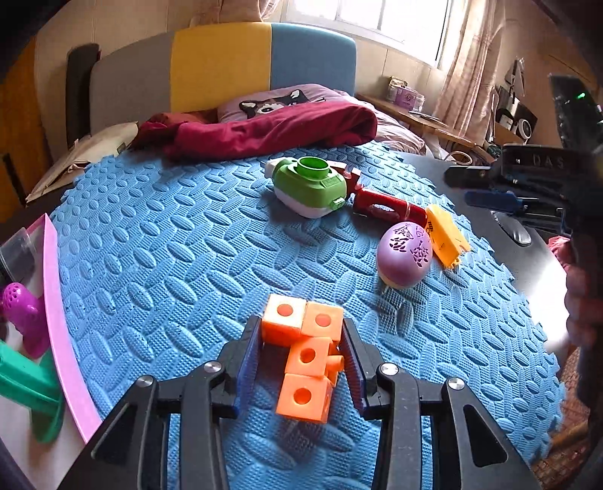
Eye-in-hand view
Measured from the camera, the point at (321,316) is 0.112 m away.
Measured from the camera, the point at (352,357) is 0.085 m away.
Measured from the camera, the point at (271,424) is 0.094 m away.
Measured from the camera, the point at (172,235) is 0.167 m away.
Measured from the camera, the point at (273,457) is 0.082 m away.
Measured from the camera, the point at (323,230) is 0.191 m away.
